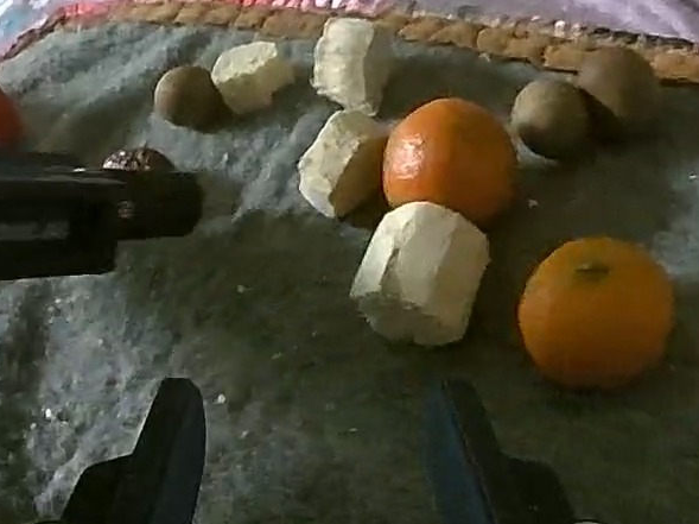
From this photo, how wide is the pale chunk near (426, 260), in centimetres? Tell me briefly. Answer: Side to side, the width of the pale chunk near (426, 260) is about 2.6 centimetres.
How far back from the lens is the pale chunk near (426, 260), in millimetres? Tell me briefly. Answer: The distance from the camera to the pale chunk near (426, 260) is 159 millimetres.
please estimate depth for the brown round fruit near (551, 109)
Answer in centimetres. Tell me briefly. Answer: The brown round fruit near (551, 109) appears at a camera distance of 18.3 centimetres.
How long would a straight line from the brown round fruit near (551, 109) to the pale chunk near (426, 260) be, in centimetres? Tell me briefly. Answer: Straight-line distance, the brown round fruit near (551, 109) to the pale chunk near (426, 260): 5.8 centimetres.
